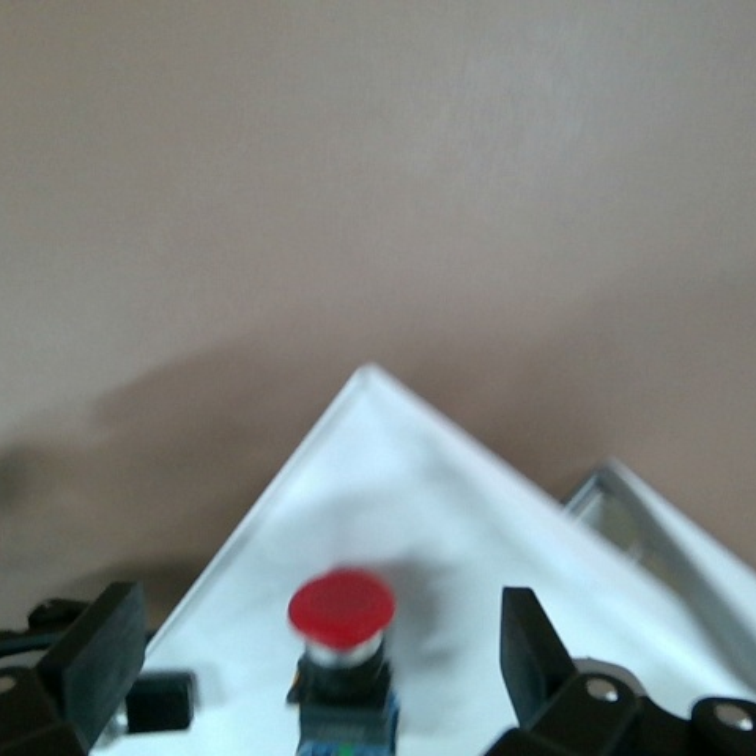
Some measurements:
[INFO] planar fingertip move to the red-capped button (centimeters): 0 to the right, then 3 down
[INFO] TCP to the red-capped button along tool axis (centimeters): 5
